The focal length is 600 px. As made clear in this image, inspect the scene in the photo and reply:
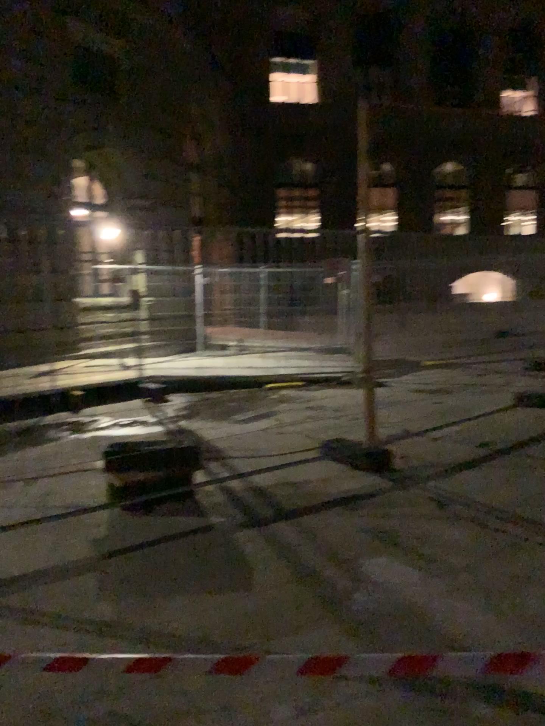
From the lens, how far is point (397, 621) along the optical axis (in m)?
2.68

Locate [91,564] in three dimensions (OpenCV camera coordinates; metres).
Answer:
(-1.01, 1.17, 3.37)

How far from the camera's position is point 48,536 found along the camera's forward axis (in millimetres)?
3785

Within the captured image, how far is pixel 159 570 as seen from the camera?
10.7ft

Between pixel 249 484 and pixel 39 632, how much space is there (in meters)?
2.19

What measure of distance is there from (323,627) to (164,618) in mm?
729

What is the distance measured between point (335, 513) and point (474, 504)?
94 centimetres

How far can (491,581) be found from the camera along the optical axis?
9.85 feet

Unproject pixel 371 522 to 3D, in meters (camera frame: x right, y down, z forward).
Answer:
(0.64, 1.07, 3.86)

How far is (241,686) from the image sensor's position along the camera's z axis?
2.19 meters

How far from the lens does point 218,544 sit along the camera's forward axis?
3.59 meters

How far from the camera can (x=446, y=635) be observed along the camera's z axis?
255cm

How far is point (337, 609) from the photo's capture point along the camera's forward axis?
2807 millimetres

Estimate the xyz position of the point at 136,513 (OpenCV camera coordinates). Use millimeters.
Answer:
(-921, 1080, 4121)

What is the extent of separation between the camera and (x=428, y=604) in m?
2.82
